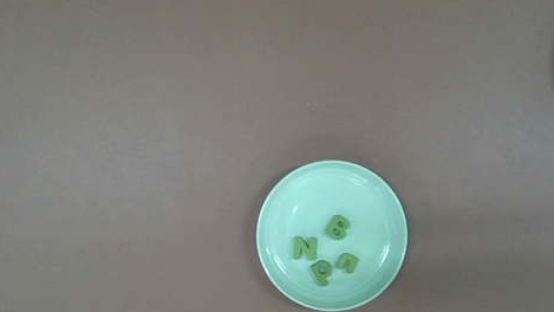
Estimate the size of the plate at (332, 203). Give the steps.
Actual span ≈ 20.0 cm
Opposite edges: (256, 235), (406, 235)
Span in the image = 406 - 256 = 150 px
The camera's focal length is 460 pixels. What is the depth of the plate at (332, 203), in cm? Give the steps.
Distance = focal length * actual span / span in the image = 460 * 20.0 / 150 = 61.3 cm
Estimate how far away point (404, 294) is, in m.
0.636
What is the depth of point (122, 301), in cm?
62.7
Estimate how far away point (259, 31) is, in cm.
62.9
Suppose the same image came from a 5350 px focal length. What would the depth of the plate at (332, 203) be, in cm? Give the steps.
Distance = focal length * actual span / span in the image = 5350 * 20.0 / 150 = 713.3 cm
